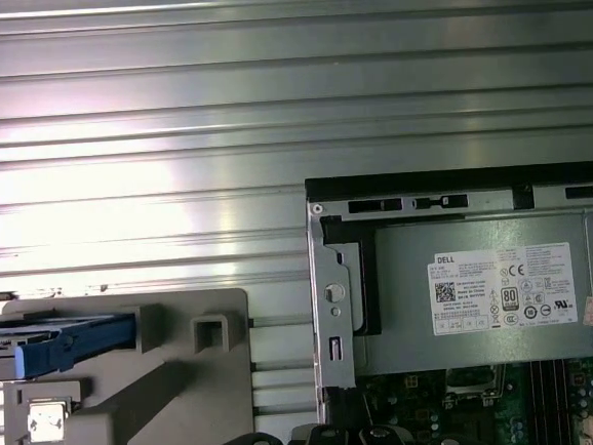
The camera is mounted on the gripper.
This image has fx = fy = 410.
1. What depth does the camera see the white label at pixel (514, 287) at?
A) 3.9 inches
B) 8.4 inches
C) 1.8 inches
B
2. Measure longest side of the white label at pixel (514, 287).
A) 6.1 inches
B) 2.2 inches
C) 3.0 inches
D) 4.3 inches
C
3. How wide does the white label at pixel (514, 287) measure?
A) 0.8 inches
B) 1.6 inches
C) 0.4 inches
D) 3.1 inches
B
